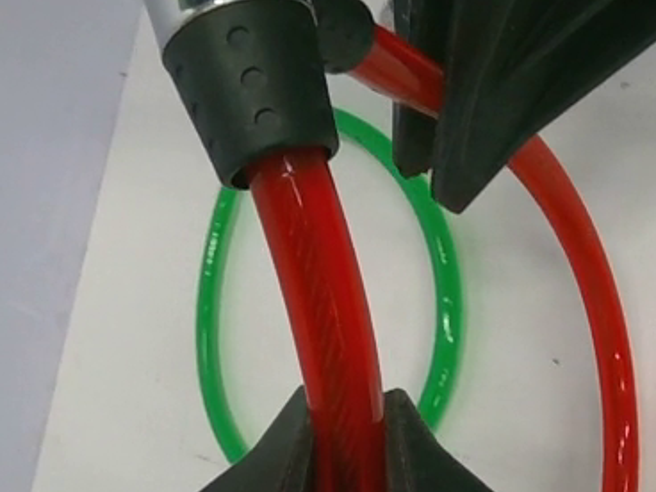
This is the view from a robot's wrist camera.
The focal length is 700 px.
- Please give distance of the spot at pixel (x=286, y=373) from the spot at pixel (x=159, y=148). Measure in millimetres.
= 217
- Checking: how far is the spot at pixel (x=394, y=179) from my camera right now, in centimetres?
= 36.3
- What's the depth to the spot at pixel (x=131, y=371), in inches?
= 18.8
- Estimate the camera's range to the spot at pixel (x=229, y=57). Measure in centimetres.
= 11.0
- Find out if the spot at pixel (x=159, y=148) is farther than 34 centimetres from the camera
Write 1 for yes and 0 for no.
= 1
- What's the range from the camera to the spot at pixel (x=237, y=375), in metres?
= 0.407
